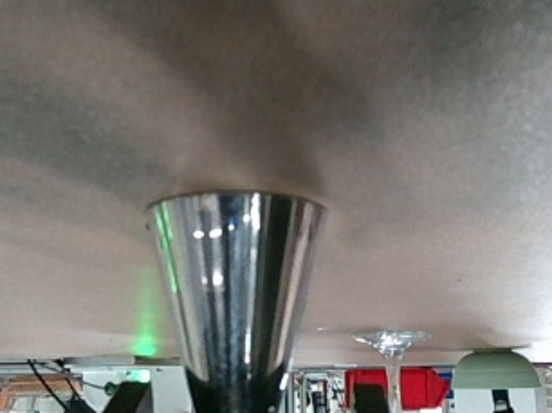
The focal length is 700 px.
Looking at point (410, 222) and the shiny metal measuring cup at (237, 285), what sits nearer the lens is the shiny metal measuring cup at (237, 285).
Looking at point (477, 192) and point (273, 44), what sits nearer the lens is point (273, 44).
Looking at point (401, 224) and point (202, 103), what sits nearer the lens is point (202, 103).
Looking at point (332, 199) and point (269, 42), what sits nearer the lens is point (269, 42).
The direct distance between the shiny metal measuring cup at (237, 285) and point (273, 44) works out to 7.0 cm.
